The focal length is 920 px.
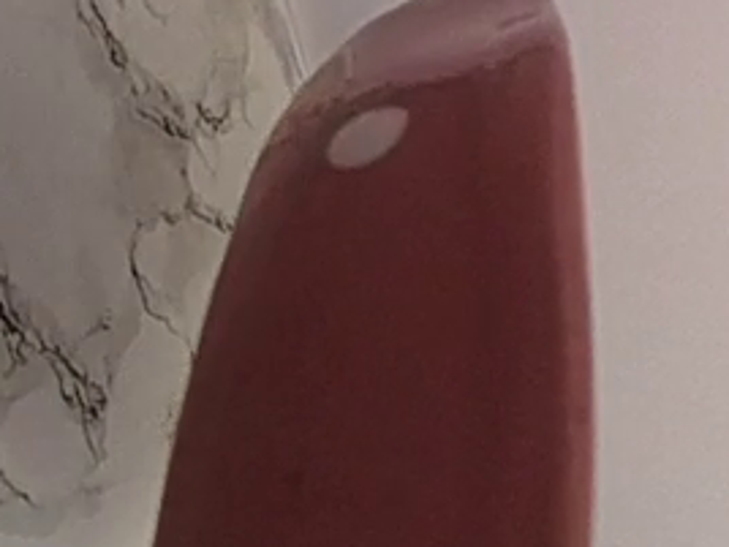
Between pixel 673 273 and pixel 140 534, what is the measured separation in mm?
237

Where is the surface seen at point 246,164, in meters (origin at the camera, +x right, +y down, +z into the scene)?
(-0.039, -0.037, 0.305)

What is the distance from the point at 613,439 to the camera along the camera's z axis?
17.01 inches

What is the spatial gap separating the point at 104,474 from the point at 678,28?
0.244 meters

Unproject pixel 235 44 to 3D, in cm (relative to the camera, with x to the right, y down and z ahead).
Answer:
(-4.2, -7.6, 29.5)

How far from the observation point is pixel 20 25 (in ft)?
0.674

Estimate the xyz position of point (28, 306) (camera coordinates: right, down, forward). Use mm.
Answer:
(-82, 8, 213)

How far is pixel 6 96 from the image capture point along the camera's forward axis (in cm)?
20.3

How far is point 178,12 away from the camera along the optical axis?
265mm

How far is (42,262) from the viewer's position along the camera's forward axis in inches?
8.55

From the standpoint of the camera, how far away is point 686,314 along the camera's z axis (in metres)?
0.378

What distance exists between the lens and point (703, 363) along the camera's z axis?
38.8 centimetres

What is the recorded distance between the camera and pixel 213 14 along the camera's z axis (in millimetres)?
282

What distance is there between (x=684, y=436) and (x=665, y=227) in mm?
115

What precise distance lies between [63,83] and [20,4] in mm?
25

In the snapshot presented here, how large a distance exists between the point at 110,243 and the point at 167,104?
0.048 metres

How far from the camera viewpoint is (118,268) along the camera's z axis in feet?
0.803
